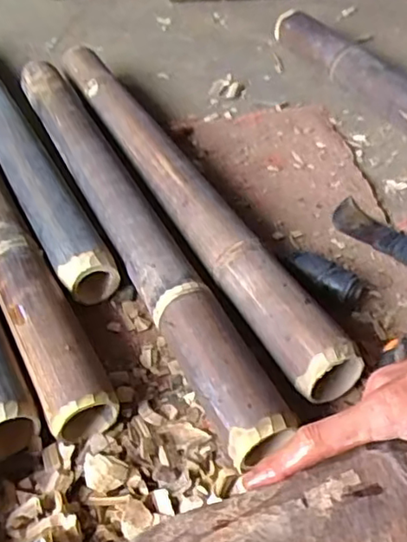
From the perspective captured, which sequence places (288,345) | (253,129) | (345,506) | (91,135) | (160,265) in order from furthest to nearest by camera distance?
(253,129), (91,135), (160,265), (288,345), (345,506)

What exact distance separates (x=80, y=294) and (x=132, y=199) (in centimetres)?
11.6

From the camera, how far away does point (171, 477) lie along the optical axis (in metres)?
0.473

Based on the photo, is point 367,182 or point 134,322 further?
point 367,182

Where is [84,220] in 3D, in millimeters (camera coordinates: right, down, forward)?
(-121, -51, 615)

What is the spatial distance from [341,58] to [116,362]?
535 mm

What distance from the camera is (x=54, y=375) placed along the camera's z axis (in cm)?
48.4

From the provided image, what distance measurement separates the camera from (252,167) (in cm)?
76.6

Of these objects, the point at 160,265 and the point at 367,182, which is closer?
the point at 160,265

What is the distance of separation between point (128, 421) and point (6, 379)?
10.8cm

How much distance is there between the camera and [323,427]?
308 millimetres

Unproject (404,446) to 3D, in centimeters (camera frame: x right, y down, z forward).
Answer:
(9.9, 8.6, 30.2)

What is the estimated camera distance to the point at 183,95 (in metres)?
0.910

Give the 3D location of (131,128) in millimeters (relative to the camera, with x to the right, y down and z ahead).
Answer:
(-88, -171, 741)

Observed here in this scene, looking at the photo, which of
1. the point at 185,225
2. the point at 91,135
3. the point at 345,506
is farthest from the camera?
the point at 91,135

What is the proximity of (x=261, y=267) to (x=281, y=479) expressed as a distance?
0.268 meters

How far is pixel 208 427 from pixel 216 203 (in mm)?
235

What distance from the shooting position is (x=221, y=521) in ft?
0.960

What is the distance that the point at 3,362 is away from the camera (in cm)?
50.0

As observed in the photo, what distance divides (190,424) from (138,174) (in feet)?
1.027

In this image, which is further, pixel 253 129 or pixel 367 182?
pixel 253 129

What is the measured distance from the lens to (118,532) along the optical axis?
1.479 feet

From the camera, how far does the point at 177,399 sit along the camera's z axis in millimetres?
530
